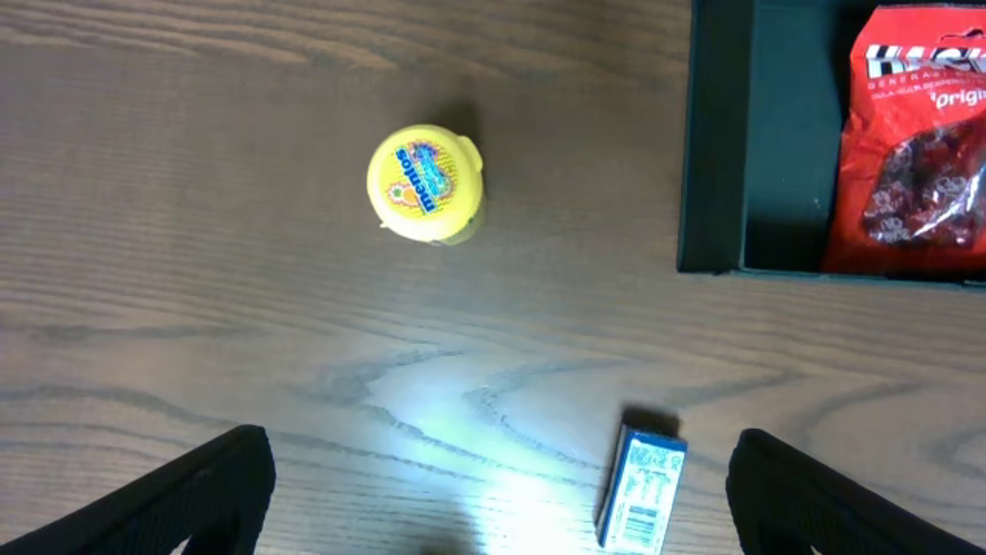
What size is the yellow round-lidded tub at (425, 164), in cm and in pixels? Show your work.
Actual span ≈ 5.6 cm
Opposite edges: (419, 239), (433, 124)
Apparent span = √((433 − 419)² + (239 − 124)²) = 116 px
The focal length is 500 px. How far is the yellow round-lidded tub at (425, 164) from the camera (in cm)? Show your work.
Depth = focal length × actual span ÷ apparent span = 500 × 5.6 ÷ 116 = 24.1 cm
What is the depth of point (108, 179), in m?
0.34
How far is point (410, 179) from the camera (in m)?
0.24
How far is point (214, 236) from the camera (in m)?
0.34
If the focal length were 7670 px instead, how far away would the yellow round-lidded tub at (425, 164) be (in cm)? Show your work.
Depth = focal length × actual span ÷ apparent span = 7670 × 5.6 ÷ 116 = 370.3 cm
